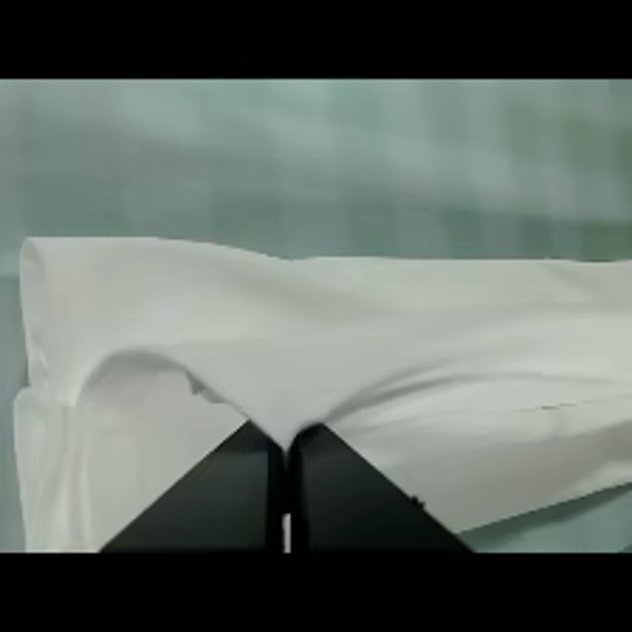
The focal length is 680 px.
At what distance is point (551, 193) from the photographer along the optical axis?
0.45m

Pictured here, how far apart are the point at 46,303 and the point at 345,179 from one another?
0.16 metres

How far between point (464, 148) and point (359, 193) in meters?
0.10

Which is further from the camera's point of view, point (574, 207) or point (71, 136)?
point (574, 207)

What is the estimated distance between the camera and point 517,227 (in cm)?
42.2

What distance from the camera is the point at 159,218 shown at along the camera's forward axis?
271 millimetres

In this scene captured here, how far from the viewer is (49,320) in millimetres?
240

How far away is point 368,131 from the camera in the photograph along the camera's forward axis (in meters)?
0.35

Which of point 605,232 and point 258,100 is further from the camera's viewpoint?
point 605,232

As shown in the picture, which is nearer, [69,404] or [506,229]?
[69,404]

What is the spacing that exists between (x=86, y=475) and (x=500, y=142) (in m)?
0.32

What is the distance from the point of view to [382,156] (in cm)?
35.6

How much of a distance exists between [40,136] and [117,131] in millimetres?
31

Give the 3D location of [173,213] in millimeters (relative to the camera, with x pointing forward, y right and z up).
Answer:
(276, -49, 46)

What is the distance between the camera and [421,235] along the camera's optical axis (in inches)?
14.42

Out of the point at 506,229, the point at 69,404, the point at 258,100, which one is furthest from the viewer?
the point at 506,229

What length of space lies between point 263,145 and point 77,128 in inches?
3.41

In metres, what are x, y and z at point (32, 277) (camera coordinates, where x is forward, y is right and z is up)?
(0.239, -0.093, 0.017)

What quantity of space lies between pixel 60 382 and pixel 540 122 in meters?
0.36

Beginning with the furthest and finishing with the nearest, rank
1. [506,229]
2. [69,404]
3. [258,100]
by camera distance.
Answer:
[506,229] → [258,100] → [69,404]

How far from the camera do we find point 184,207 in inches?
10.98

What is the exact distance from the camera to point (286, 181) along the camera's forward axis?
314mm

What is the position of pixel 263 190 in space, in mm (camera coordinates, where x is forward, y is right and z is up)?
(306, -14, 62)
